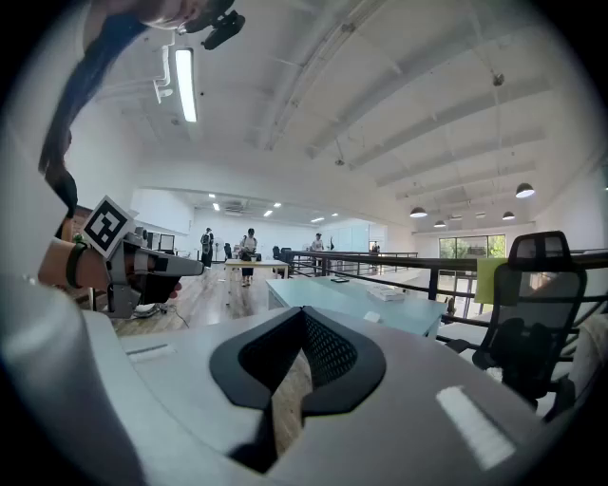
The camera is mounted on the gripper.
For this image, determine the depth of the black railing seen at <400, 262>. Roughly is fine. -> 1.0 m
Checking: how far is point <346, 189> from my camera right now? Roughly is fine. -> 4.1 m
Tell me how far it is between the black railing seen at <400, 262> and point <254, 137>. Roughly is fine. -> 3.5 m
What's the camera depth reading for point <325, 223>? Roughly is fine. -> 5.4 m
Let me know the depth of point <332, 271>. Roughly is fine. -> 1.8 m
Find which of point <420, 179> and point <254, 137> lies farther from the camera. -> point <420, 179>
